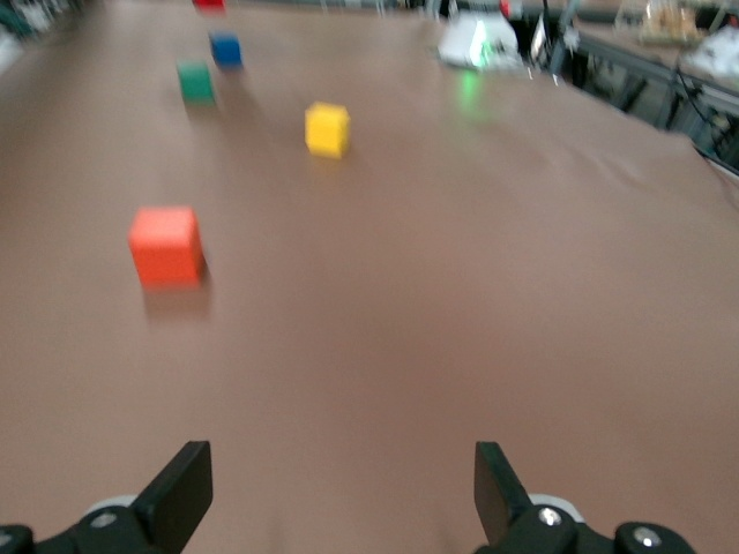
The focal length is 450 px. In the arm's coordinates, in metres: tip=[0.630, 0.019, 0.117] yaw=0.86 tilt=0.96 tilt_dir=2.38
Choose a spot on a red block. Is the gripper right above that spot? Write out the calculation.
Red block: at (163, 236)
Where the gripper would land: below the image
Error right in the image ≈ -0.165 m
Error up in the image ≈ 0.235 m
Image right, in the arm's axes = (cos(yaw), sin(yaw)) = (cos(0.86), sin(0.86)) = (0.652, 0.758)
Image up, in the arm's axes = (-sin(yaw), cos(yaw)) = (-0.758, 0.652)
Move = error right × image right + error up × image up = -0.165 × (0.652, 0.758) + 0.235 × (-0.758, 0.652) = (-0.286, 0.028) m
Target = tip + move = (0.630, 0.019) + (-0.286, 0.028) = (0.344, 0.047) m
Length of the move = √((-0.286)² + 0.028²) = 0.287 m
Lined up (within 0.02 m)? 0.287 ≥ 0.02, so no
